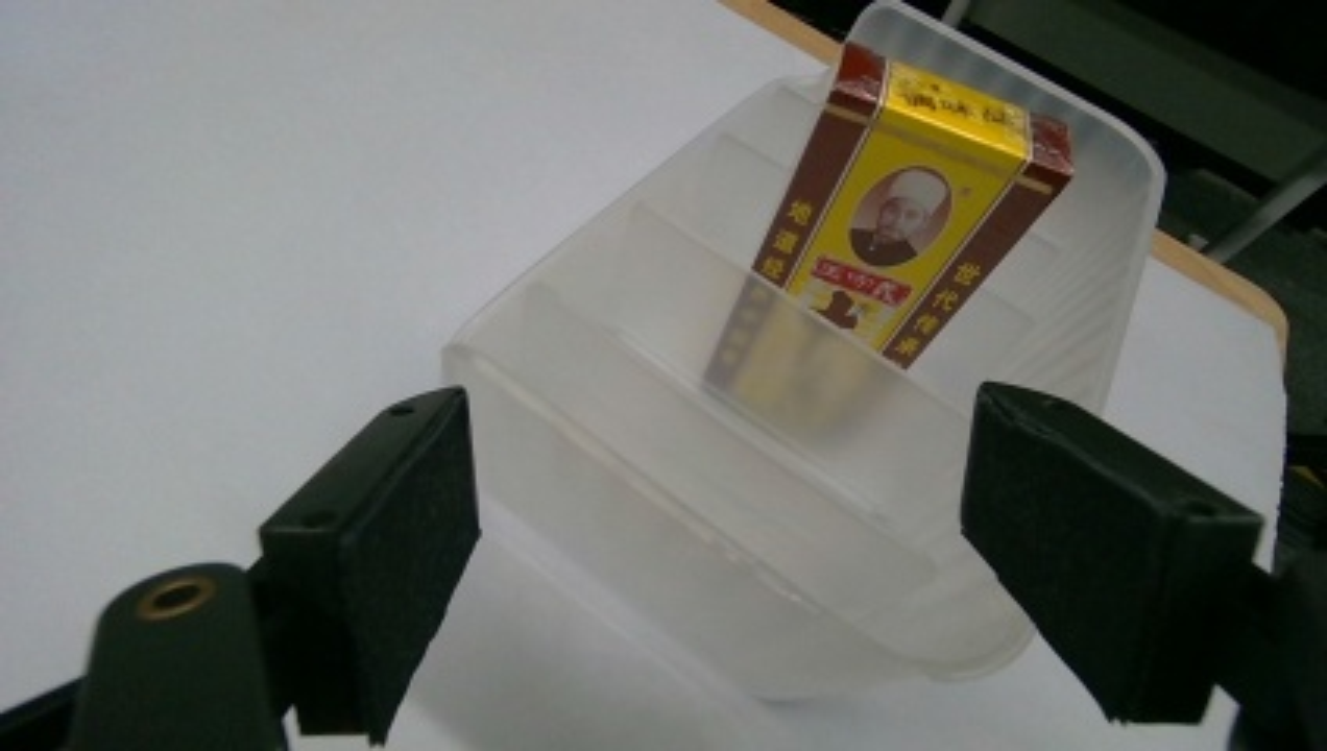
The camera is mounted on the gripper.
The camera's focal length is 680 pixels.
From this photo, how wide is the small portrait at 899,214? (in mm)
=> Around 29 millimeters across.
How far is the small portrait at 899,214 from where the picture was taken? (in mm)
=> 174 millimeters from the camera.
